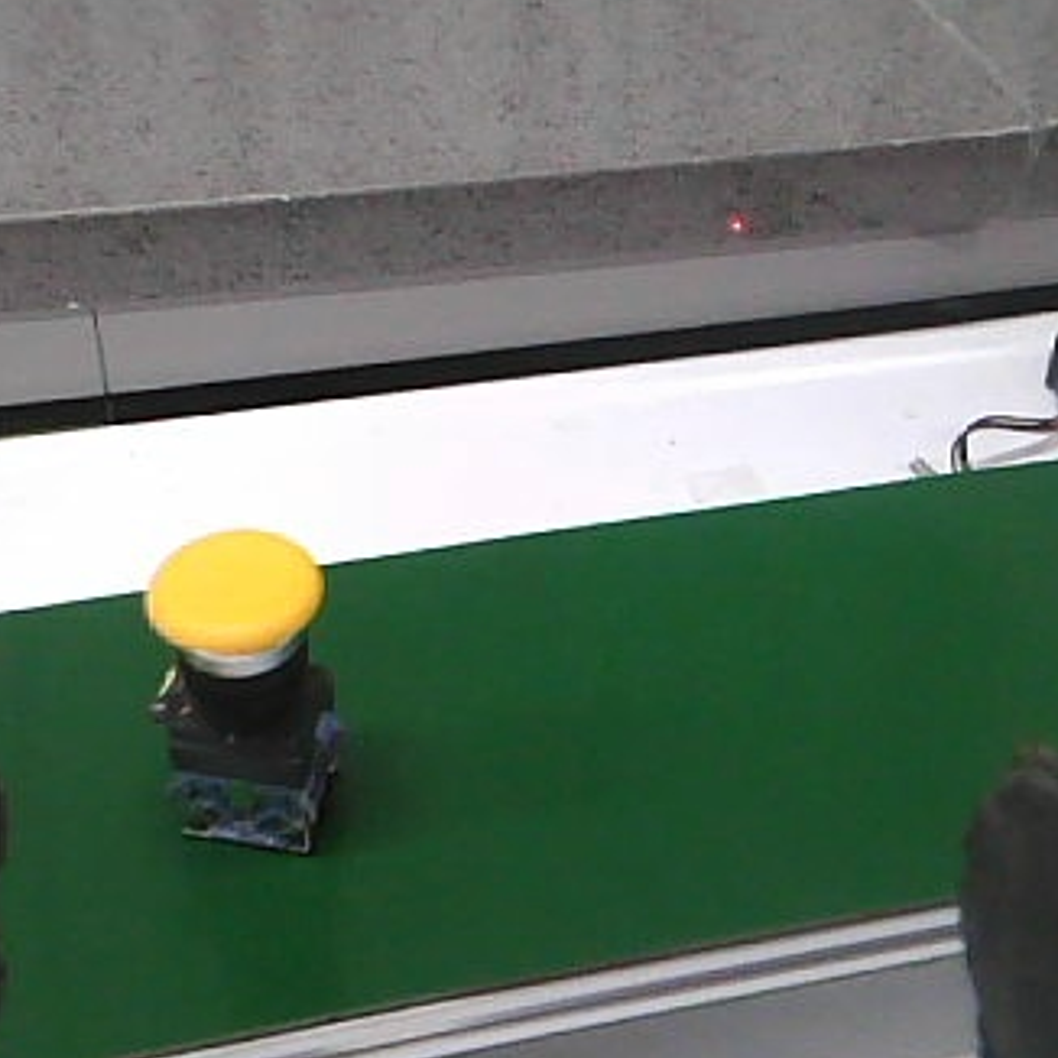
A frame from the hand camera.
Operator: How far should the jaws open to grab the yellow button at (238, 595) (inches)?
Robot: Somewhere near 1.5 in.
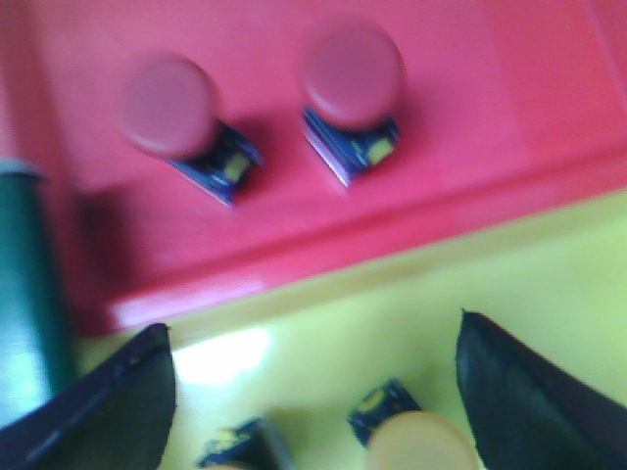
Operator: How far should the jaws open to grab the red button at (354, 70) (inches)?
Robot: Somewhere near 1.5 in.
